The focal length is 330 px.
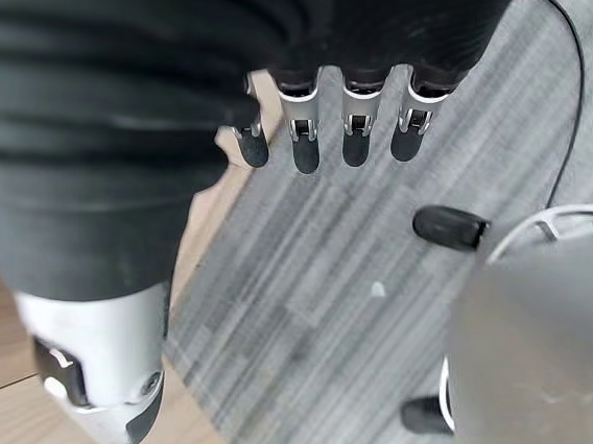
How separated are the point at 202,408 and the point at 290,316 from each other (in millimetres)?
265

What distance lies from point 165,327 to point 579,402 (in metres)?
0.166

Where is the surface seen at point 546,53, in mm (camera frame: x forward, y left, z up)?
(521, -389, 262)

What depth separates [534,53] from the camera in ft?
1.721

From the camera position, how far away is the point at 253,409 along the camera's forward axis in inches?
26.46

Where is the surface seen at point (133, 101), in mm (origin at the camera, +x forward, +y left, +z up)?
(42, 21, 15)

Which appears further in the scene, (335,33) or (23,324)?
(23,324)

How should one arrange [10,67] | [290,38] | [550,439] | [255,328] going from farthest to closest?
[255,328]
[550,439]
[290,38]
[10,67]

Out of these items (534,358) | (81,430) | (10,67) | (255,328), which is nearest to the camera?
(10,67)

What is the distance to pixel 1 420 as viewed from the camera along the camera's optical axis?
389 mm

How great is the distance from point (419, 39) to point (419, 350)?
1.998 feet

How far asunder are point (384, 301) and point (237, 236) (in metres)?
0.315

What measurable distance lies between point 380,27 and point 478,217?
1.831 ft

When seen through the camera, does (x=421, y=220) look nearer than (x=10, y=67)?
No

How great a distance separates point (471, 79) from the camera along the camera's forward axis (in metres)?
0.549

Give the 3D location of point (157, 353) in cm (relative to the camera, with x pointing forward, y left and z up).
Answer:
(6.7, 2.9, -2.8)

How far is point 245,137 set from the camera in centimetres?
16.3

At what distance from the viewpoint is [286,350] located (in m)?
0.650

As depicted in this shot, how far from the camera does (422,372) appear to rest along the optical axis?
58.6 centimetres

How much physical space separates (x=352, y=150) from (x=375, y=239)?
41.9 centimetres

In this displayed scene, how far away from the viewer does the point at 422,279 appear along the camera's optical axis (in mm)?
581

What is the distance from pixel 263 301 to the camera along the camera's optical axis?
658 mm

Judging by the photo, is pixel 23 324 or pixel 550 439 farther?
pixel 23 324
